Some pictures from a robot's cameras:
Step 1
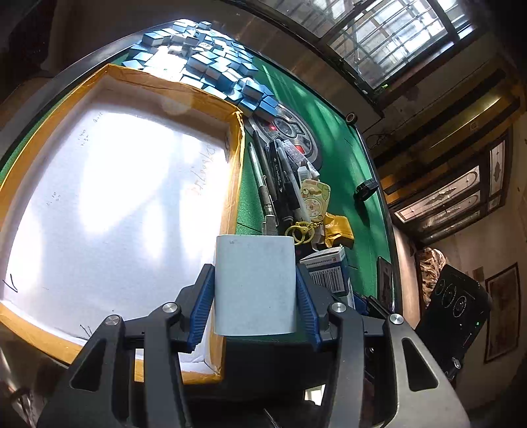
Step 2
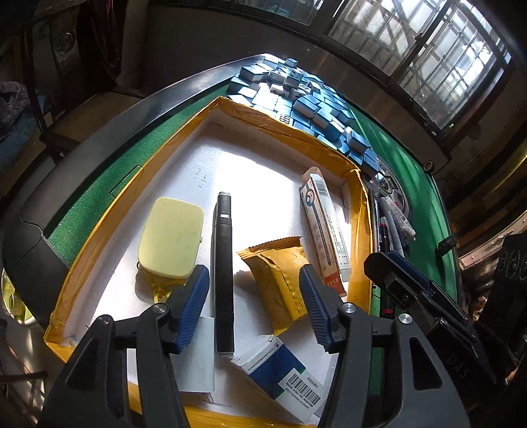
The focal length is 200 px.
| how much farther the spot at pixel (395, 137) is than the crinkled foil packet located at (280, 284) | 0.458 m |
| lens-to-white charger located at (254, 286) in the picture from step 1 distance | 0.102 m |
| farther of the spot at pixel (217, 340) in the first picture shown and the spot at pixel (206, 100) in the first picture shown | The spot at pixel (206, 100) in the first picture shown |
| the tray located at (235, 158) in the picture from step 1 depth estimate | 0.231 m |
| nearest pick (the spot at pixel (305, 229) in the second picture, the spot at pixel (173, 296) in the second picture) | The spot at pixel (173, 296) in the second picture |
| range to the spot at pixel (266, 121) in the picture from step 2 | 0.248 m |
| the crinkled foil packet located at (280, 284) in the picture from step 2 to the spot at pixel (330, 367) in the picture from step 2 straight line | 0.112 m |
